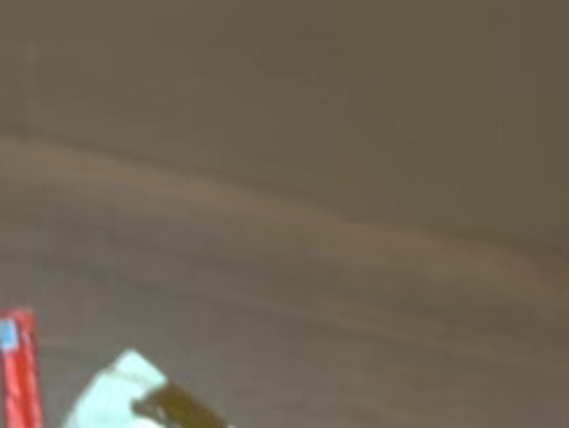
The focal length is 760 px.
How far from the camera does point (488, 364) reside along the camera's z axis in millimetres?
782

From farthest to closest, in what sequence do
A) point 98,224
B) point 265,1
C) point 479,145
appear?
point 479,145 → point 98,224 → point 265,1

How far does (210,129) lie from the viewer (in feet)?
2.638

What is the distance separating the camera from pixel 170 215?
31.29 inches

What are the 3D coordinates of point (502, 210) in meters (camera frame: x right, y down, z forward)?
(0.237, -0.005, 0.873)

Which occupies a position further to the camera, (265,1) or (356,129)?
(356,129)

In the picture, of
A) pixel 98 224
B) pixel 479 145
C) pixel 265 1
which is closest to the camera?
pixel 265 1

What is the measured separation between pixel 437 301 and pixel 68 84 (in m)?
0.449

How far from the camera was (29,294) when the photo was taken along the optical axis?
0.681m

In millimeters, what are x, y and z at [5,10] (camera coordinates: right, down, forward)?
(-274, -200, 706)

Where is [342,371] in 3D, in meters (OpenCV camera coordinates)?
(0.051, 0.147, 0.724)

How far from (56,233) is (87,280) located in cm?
6.3

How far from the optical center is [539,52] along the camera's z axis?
0.725 meters

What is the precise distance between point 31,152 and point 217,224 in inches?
8.62

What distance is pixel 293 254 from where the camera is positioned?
0.805 meters

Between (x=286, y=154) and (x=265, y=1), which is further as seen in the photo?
(x=286, y=154)

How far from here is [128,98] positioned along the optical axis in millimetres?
779

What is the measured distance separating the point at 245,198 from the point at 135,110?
156 millimetres

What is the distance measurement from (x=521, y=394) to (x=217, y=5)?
47.2cm

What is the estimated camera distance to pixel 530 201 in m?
0.863

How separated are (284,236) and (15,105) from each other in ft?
1.071

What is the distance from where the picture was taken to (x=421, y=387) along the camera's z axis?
73.8 centimetres

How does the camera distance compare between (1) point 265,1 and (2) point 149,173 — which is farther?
(2) point 149,173
